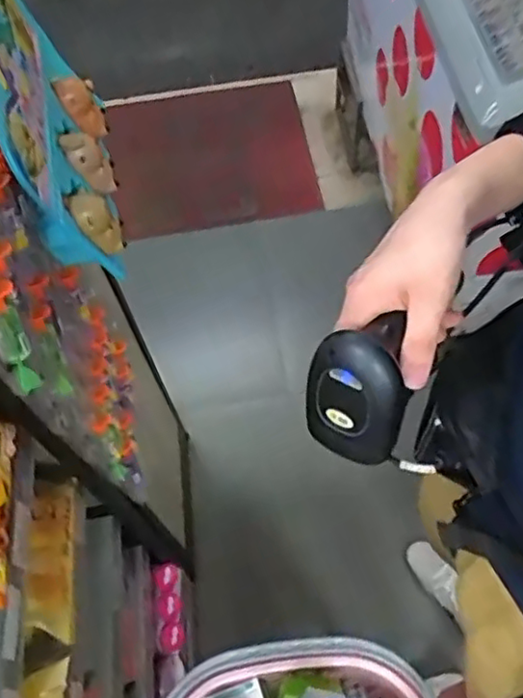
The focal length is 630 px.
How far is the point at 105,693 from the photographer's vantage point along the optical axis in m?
0.839

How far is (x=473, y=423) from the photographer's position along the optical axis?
0.514 m

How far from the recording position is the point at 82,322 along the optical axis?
0.718 m

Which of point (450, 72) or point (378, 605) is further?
point (378, 605)

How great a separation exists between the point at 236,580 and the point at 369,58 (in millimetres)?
1568

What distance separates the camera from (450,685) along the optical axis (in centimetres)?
122.0

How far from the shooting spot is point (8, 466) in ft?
1.904

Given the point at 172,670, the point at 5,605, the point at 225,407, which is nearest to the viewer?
the point at 5,605

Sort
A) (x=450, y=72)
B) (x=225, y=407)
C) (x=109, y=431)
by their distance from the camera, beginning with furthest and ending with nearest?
(x=225, y=407) → (x=450, y=72) → (x=109, y=431)

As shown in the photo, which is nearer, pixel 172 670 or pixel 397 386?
pixel 397 386

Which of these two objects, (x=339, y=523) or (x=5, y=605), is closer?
(x=5, y=605)

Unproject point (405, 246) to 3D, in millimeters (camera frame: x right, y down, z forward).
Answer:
(98, -70, 427)

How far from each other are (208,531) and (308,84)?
187.7cm

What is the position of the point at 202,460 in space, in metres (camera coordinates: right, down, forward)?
(-0.155, 0.292, 1.700)

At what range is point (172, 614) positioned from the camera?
3.729ft

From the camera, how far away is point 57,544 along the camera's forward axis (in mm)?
722

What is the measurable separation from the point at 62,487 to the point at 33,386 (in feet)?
0.911

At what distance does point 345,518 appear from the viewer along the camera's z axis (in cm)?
186.4

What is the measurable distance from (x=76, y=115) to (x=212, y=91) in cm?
191.7

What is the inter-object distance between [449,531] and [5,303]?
0.394 meters

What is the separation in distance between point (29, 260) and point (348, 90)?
6.515ft

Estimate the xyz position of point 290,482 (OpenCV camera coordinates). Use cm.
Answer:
(8.2, 37.4, 181.6)

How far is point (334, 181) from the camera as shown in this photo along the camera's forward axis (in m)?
2.226
